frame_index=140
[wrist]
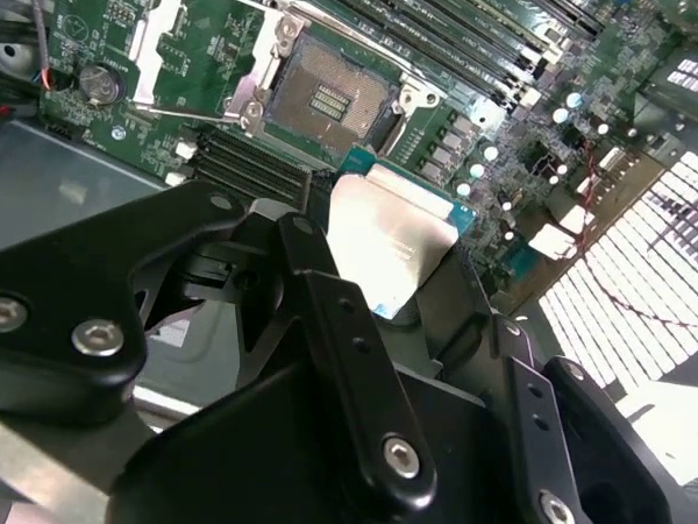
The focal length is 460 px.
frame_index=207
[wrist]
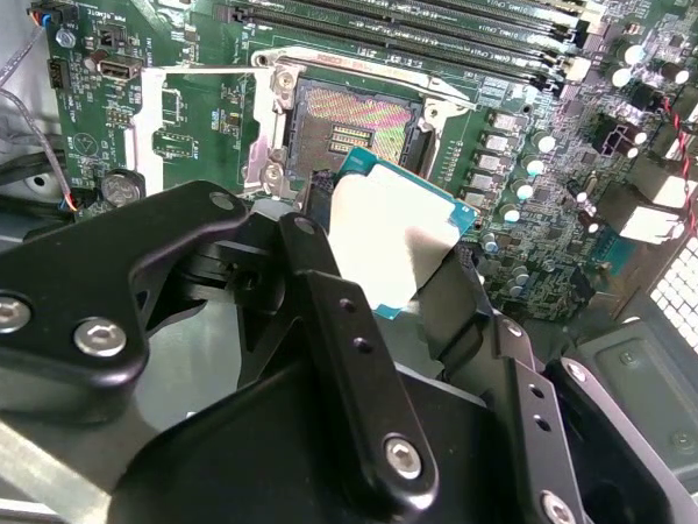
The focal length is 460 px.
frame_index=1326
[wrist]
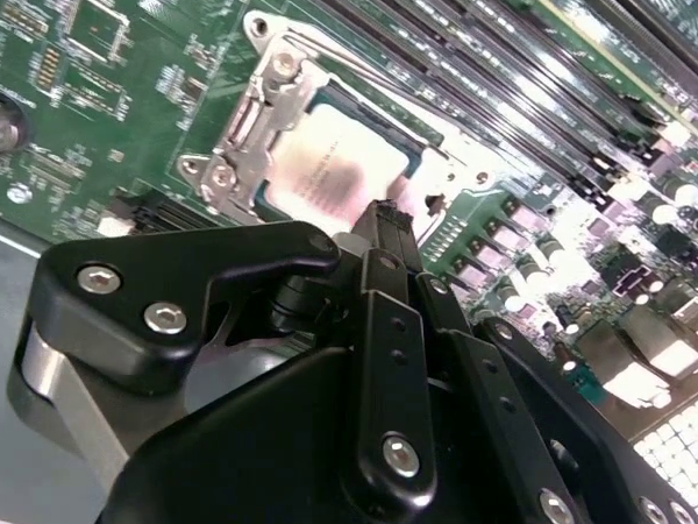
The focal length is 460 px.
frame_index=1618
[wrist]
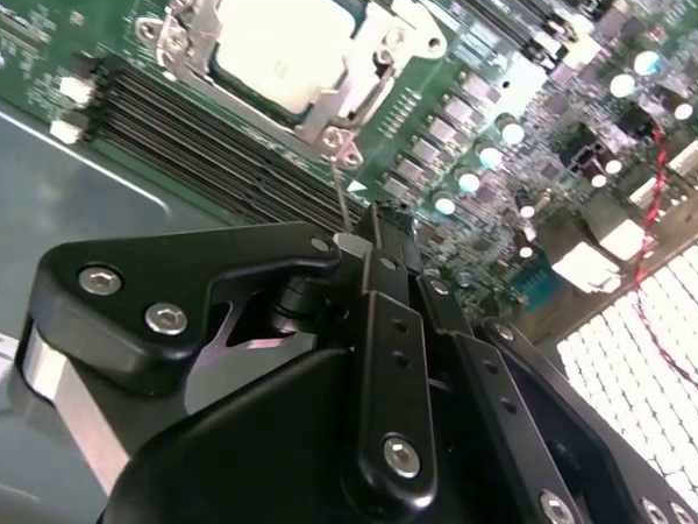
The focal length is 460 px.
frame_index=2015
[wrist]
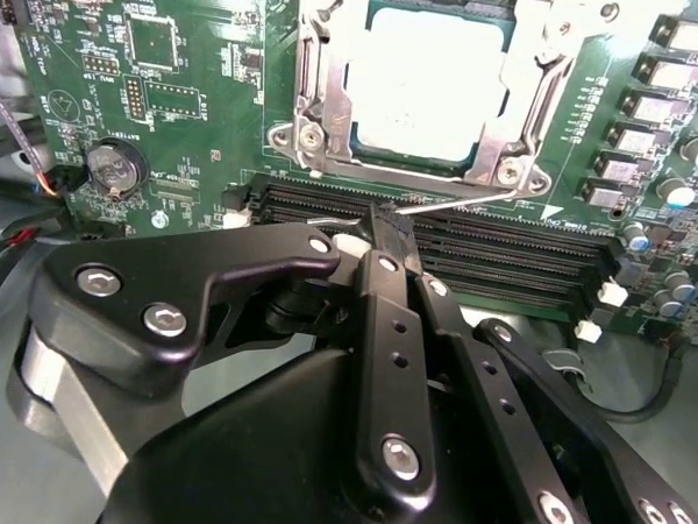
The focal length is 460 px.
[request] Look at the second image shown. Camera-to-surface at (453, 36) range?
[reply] 0.20m.
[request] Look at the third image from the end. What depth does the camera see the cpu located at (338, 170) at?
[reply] 0.16m.
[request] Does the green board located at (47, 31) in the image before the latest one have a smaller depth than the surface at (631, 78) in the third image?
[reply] No.
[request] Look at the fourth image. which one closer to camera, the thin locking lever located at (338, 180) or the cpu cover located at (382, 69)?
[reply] The cpu cover.
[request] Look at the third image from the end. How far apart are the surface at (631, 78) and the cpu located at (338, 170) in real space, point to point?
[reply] 0.10m.
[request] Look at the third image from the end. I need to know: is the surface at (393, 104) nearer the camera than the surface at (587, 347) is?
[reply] Yes.
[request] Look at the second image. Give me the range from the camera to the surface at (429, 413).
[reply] 0.09m.
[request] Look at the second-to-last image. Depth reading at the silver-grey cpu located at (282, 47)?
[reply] 0.17m.
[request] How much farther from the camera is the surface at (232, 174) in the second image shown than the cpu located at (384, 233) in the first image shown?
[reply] 0.09m.
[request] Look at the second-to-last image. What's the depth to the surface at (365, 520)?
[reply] 0.06m.
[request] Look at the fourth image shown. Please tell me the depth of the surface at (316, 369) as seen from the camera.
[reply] 0.08m.
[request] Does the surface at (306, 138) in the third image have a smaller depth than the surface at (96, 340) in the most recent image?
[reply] No.
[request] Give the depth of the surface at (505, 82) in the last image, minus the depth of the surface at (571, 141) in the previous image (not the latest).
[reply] -0.05m.
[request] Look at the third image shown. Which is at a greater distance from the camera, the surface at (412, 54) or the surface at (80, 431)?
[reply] The surface at (412, 54).
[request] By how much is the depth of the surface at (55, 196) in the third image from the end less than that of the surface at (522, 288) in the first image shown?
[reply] 0.12m.
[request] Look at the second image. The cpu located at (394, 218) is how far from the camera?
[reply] 0.15m.
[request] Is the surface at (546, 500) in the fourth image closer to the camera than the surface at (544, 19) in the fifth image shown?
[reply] Yes.
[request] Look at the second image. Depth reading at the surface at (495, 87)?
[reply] 0.21m.
